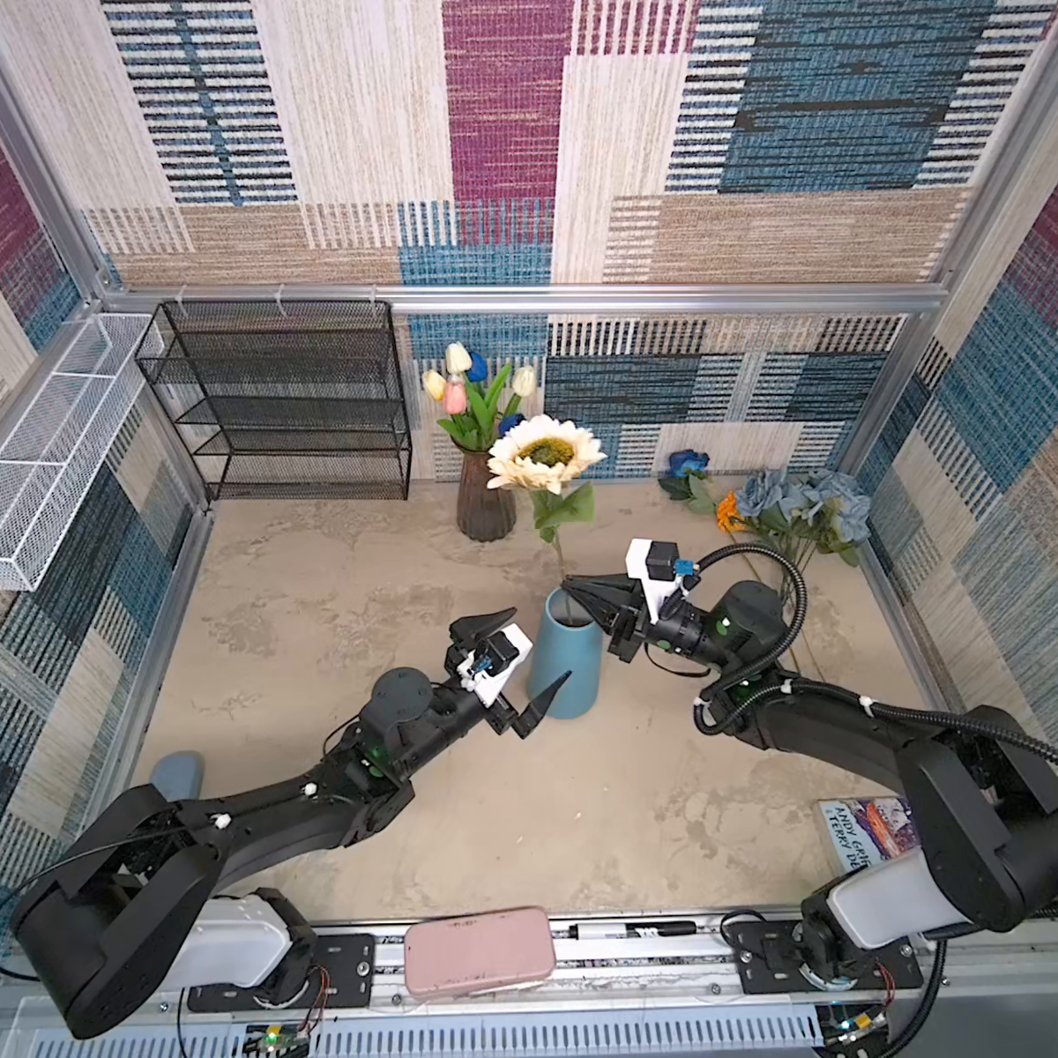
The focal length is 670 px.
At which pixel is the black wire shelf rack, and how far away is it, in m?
(277, 398), 1.129 m
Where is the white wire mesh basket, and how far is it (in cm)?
(92, 384), 89.3 cm
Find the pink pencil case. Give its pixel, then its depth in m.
(478, 951), 0.753 m
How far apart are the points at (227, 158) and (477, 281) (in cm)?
35.2
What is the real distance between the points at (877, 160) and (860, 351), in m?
0.308
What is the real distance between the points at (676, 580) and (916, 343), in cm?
70.1
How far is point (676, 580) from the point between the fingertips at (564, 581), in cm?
13.7
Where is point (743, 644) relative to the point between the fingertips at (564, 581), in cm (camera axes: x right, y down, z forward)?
16.7, 5.8, -10.2
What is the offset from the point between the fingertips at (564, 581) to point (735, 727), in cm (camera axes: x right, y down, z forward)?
16.4, 14.4, -8.7
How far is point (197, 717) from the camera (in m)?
0.952
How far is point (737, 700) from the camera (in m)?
0.677
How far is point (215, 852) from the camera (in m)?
0.461
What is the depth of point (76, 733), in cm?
89.6
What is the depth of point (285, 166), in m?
0.839
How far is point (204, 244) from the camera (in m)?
0.912
